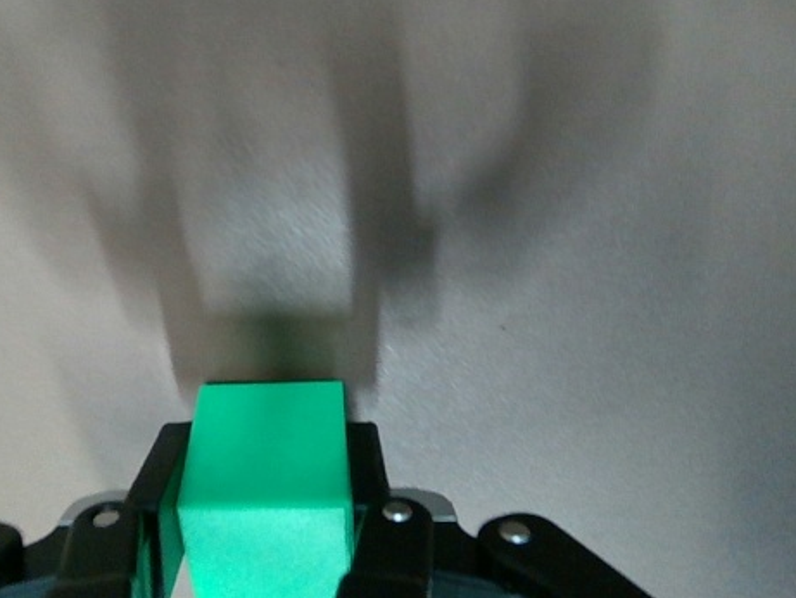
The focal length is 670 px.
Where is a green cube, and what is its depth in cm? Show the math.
Pixel: (265, 496)
Endpoints: (180, 496), (349, 496)
Apparent size = 349 - 180 = 169 px
Real size: about 3.4 cm
Distance = focal length * real size / apparent size = 670 * 3.4 / 169 = 13.5 cm
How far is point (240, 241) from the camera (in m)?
0.148
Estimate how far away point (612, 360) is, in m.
0.161
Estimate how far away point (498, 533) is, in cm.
10.8
